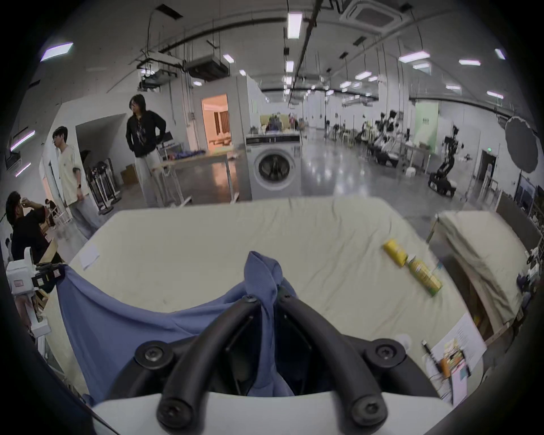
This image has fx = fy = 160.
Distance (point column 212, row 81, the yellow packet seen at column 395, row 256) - 24.4 feet.
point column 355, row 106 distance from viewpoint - 18.3 feet.
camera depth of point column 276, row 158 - 5.7 feet.
